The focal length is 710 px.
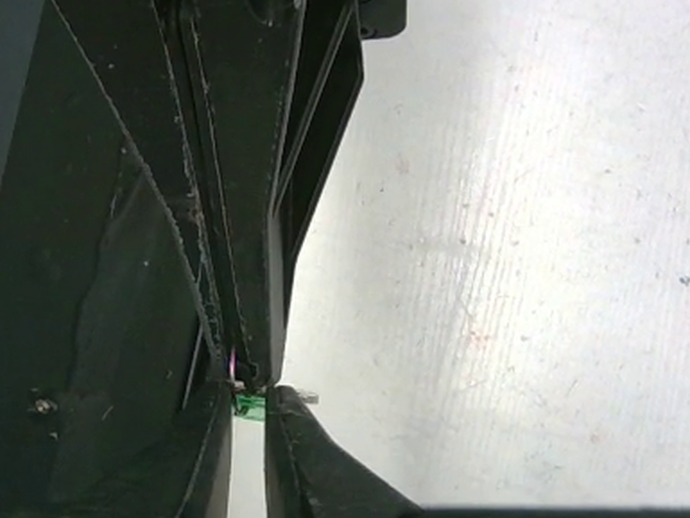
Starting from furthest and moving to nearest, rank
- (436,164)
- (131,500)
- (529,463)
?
1. (436,164)
2. (529,463)
3. (131,500)

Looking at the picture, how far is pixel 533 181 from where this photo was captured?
1.292 feet

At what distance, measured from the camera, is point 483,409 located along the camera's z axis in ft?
1.235

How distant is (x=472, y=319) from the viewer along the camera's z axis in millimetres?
383

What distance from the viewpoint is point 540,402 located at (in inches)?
14.83

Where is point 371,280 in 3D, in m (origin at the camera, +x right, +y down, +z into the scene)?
(0.014, 0.012, 0.387)

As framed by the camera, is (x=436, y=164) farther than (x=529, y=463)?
Yes

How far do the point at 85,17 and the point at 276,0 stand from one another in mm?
30

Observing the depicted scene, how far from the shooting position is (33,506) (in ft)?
1.112

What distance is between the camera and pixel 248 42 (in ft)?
0.361

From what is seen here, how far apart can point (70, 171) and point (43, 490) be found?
18.3 cm

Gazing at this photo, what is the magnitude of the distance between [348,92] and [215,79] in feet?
0.190

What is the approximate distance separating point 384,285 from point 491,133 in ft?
0.330

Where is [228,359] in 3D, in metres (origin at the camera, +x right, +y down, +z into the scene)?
(-0.024, 0.021, 0.144)

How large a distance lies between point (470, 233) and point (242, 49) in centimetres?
29.2

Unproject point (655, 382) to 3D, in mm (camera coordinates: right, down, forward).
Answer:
(158, 64, 378)

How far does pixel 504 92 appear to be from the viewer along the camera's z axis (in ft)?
1.316

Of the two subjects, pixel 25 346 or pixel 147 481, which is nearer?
pixel 147 481

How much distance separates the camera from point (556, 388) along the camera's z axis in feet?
1.239

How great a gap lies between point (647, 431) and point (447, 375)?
0.104 metres

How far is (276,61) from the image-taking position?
0.367ft

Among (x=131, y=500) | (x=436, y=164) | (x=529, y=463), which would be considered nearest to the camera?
(x=131, y=500)

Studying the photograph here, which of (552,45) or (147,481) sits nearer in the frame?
(147,481)
